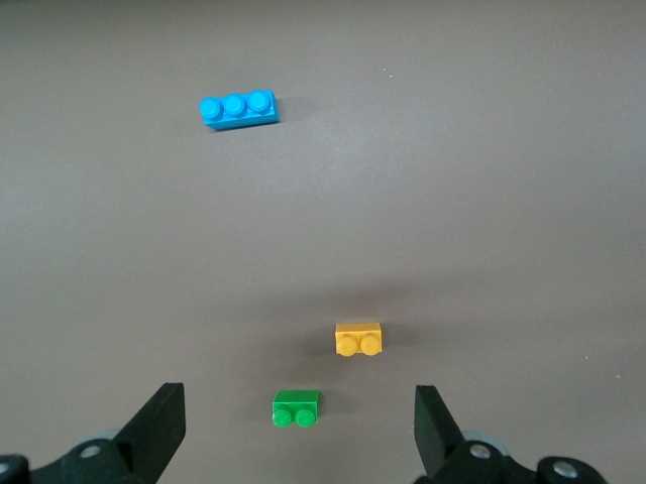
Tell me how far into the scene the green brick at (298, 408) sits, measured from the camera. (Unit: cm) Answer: 53.7 centimeters
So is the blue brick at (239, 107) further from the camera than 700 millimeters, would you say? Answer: No
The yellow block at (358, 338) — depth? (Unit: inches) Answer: 21.1 inches
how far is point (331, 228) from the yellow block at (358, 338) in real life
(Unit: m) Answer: 0.157 meters
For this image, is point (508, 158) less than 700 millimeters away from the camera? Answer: Yes
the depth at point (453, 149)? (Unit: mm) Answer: 532 millimeters
